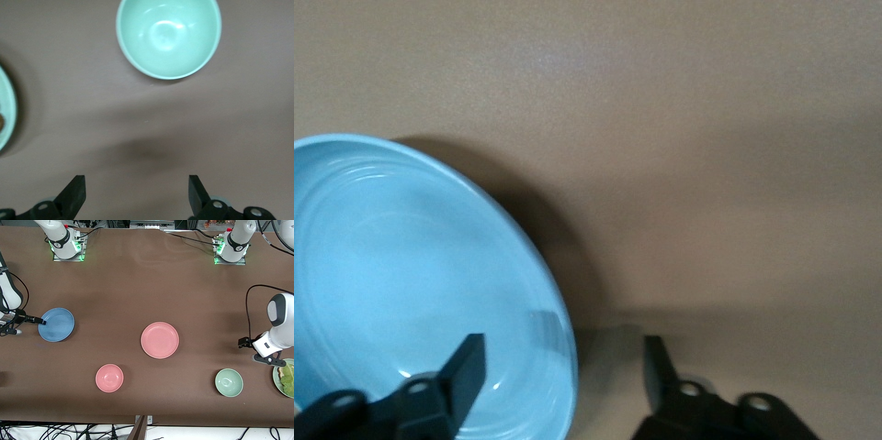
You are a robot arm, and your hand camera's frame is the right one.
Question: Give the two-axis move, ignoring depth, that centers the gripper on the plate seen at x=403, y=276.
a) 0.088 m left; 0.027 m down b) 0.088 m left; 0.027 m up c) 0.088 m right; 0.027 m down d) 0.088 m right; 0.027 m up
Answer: b

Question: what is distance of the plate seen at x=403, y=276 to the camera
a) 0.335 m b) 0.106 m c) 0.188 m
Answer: c

